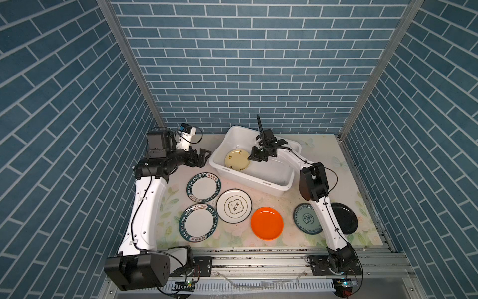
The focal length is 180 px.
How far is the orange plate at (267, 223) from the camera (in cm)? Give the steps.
Real size ≈ 15.3 cm
Endpoints: (251, 223), (283, 223)
Apparent size = 283 − 251 = 32 px
Depth = focal length × real size ÷ apparent size = 180 × 15.3 ÷ 32 = 86.1 cm
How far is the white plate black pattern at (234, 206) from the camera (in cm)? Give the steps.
Real size ≈ 18.1 cm
Endpoints: (221, 193), (247, 218)
Apparent size = √((247 − 221)² + (218 − 193)²) = 36 px
Depth = focal length × real size ÷ apparent size = 180 × 18.1 ÷ 36 = 90.5 cm
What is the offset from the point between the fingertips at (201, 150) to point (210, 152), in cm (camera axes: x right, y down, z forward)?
4.2, 0.7, -3.4
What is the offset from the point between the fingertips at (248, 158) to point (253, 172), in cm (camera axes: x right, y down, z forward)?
2.9, 7.9, 0.3
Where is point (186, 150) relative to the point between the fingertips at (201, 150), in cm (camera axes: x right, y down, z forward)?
-2.8, 0.0, -10.1
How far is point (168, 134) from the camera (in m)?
0.57
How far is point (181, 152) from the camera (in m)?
0.62
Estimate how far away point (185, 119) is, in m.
1.18
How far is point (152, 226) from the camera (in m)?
0.43
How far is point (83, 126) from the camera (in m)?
0.62
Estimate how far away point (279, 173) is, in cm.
104.2
